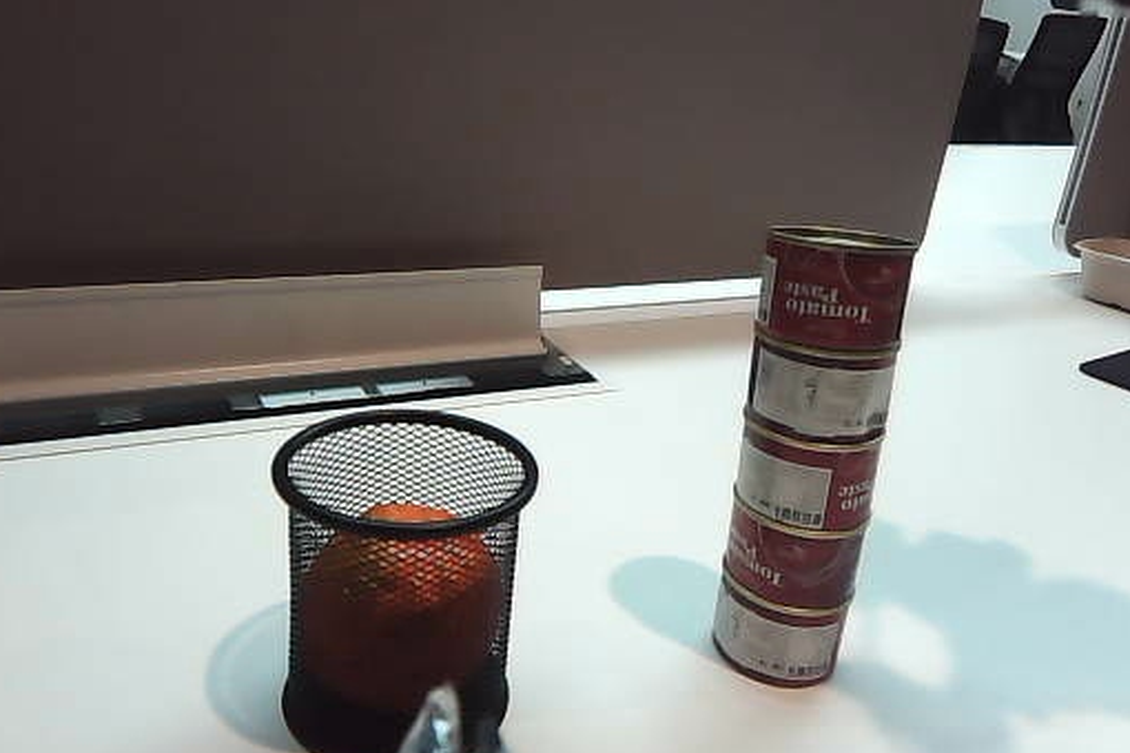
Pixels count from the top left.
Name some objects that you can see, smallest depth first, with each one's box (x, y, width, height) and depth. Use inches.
orange fruit: [299, 503, 204, 210], 12.9 in
tomato paste can: [758, 226, 159, 124], 13.8 in
tomato paste can: [749, 328, 146, 113], 14.3 in
tomato paste can: [736, 410, 146, 122], 14.7 in
tomato paste can: [725, 498, 141, 111], 15.2 in
tomato paste can: [713, 571, 136, 116], 15.7 in

